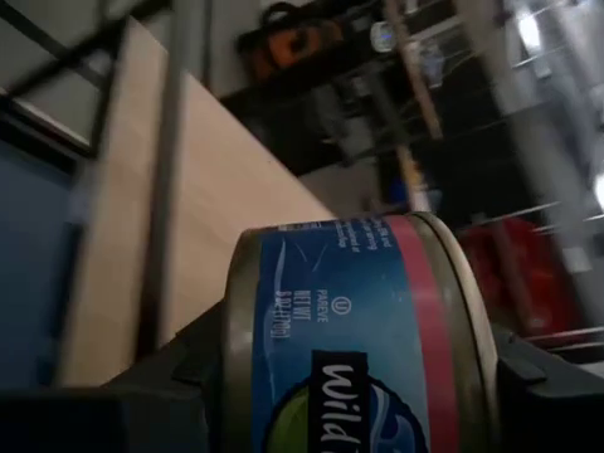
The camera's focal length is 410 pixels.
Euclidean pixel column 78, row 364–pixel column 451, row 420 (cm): 11.0
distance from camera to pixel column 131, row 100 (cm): 17.6
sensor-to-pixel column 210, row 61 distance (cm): 228.7
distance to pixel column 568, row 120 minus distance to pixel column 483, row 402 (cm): 402.7
